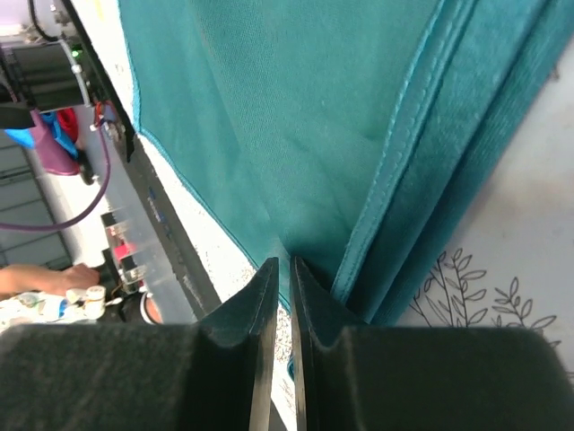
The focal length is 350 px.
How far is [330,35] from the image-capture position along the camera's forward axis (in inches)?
3.61

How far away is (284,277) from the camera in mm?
161

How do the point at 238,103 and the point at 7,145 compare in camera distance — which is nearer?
the point at 238,103

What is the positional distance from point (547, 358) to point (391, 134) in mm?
61

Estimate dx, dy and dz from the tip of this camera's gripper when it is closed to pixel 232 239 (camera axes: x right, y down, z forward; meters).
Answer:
(-0.030, -0.008, 0.055)

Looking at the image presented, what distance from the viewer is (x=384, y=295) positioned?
0.348ft

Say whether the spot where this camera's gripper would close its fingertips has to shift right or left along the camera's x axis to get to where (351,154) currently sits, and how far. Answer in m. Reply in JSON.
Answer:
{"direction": "right", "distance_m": 0.020}

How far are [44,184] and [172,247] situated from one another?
223.4 centimetres

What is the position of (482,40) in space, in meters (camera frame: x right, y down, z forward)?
(0.035, -0.032, 0.062)

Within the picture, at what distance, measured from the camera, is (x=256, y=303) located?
9.3 centimetres

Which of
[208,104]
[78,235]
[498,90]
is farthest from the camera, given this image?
[78,235]

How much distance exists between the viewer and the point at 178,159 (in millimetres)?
233

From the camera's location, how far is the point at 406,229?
0.090 metres

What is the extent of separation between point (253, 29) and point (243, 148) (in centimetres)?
5.0

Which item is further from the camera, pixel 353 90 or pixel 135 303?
pixel 135 303

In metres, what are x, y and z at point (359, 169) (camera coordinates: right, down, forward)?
(0.021, -0.014, 0.102)

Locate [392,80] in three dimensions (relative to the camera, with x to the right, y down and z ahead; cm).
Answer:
(2.4, -3.2, 8.2)

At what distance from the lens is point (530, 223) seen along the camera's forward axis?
0.230 feet

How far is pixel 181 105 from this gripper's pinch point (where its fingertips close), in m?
0.114

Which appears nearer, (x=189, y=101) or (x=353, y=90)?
(x=353, y=90)

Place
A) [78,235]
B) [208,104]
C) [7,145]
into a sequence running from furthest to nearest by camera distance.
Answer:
[7,145], [78,235], [208,104]

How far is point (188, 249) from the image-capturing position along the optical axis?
1.020 ft

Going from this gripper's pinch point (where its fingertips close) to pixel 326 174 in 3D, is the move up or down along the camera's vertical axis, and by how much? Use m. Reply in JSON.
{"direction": "up", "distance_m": 0.034}

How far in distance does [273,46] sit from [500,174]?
0.258 ft

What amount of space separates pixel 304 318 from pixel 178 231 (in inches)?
9.94

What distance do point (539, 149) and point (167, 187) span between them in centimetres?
27.0

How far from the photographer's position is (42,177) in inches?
83.37
